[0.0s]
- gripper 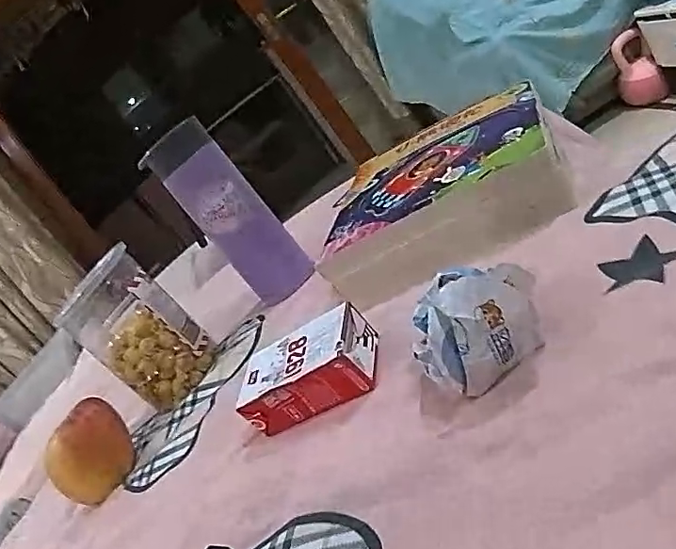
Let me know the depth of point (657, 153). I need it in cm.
Around 33.4 cm.

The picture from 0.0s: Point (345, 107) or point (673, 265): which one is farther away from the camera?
Point (345, 107).

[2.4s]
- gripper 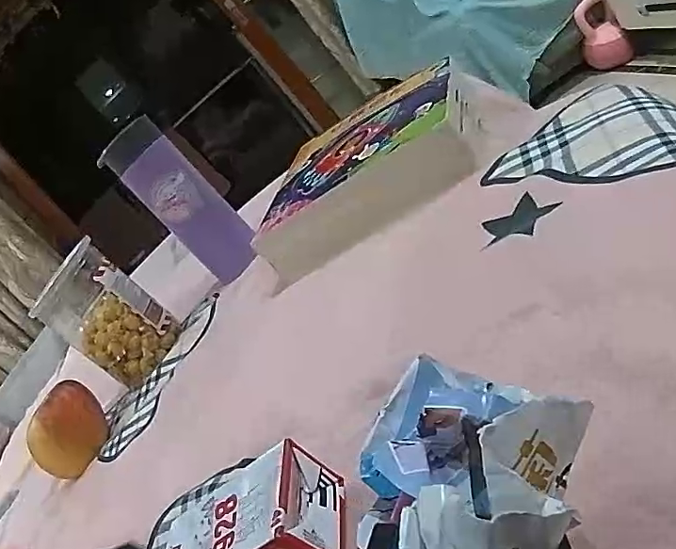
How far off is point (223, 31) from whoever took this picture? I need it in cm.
Around 332.2 cm.

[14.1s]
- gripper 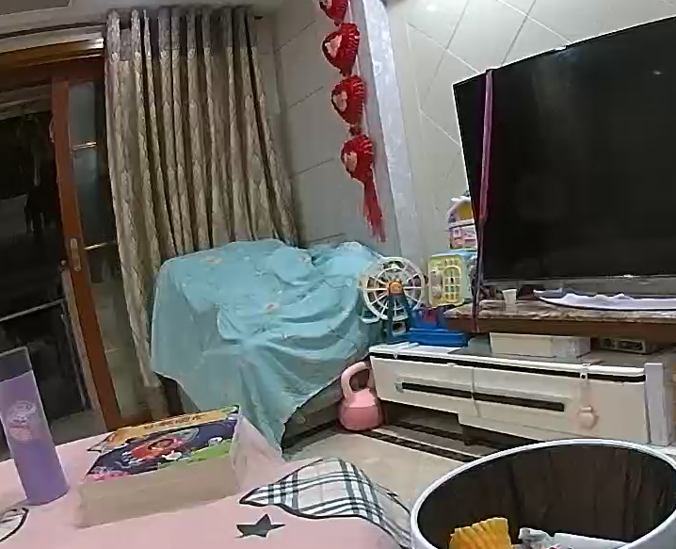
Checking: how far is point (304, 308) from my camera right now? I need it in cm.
Around 223.7 cm.

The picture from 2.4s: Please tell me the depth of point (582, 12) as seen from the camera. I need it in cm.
Around 163.7 cm.

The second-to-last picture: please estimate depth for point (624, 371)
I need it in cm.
Around 16.8 cm.

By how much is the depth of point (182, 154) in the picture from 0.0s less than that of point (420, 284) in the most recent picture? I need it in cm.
166.9 cm.

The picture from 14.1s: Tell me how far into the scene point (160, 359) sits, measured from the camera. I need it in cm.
Around 258.0 cm.

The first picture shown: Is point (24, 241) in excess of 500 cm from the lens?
No.

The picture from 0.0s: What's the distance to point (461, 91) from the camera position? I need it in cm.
Around 199.3 cm.

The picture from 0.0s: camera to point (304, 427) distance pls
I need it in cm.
Around 33.3 cm.

